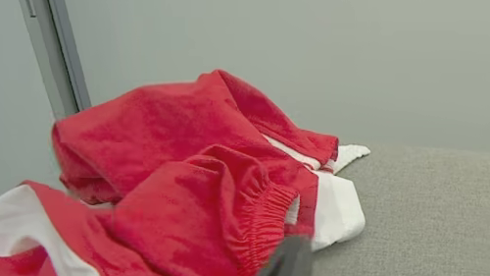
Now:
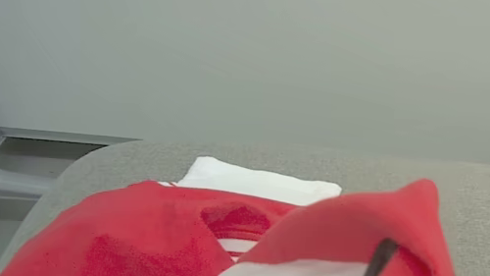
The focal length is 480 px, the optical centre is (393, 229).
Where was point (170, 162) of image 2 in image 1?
hidden
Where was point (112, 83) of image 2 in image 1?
hidden
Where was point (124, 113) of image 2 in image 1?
hidden
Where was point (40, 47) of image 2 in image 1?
hidden
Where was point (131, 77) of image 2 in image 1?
hidden
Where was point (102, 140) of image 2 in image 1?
hidden
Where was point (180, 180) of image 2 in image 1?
hidden
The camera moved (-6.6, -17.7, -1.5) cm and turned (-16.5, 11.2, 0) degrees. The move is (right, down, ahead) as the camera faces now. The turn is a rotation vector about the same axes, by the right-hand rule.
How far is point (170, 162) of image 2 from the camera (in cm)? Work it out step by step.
Same point in image 1: hidden, so can't triangulate
Depth: about 45.1 cm
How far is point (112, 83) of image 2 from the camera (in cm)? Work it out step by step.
Same point in image 1: hidden, so can't triangulate
Depth: about 76.9 cm
